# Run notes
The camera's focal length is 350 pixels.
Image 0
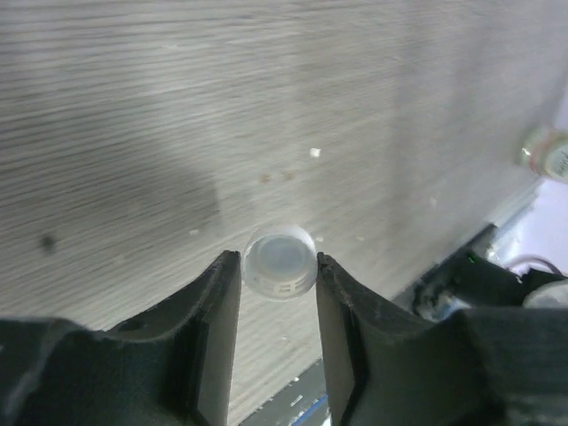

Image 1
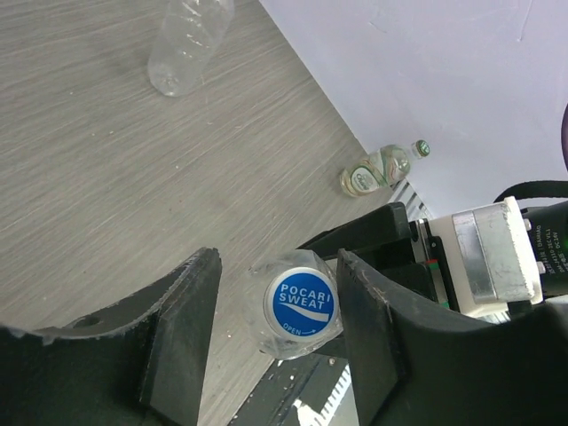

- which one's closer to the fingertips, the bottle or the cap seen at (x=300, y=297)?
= cap
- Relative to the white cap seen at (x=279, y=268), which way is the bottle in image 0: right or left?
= right
